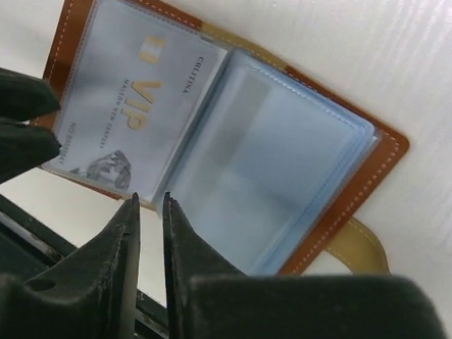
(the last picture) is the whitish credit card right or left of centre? left
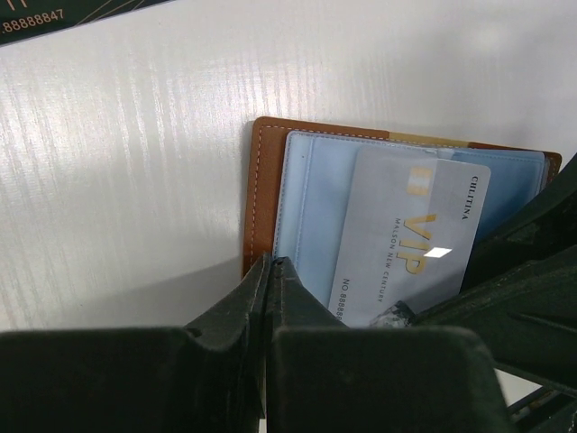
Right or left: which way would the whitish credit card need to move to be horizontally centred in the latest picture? left
